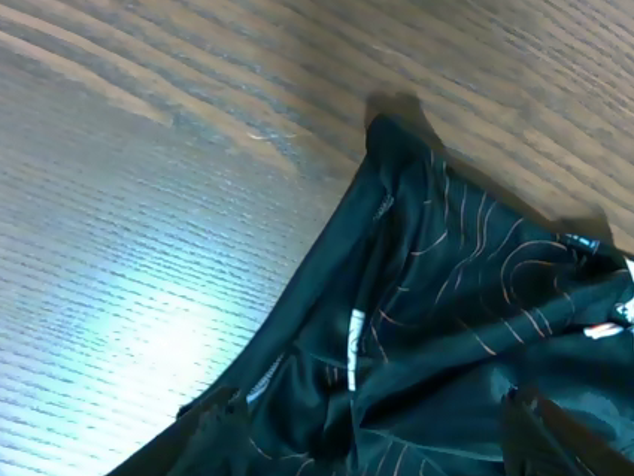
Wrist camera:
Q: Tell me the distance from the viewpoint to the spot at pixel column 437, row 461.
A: It's 25.0 cm away.
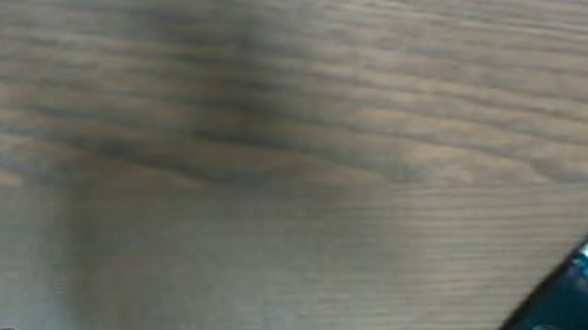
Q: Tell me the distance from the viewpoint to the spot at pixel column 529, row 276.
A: It's 25.1 cm away.
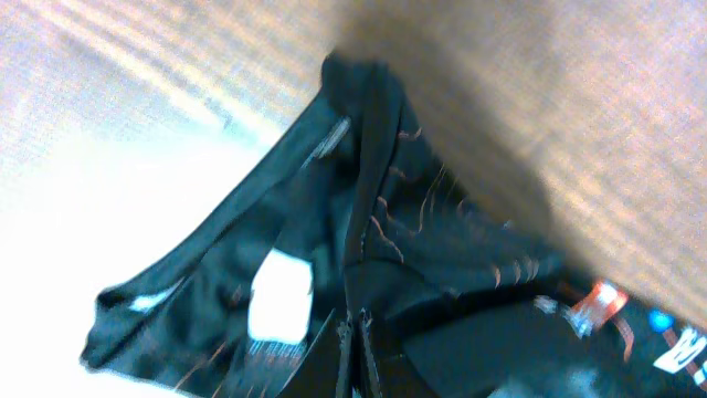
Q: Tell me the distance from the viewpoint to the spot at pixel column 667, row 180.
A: It's 21.2 cm away.
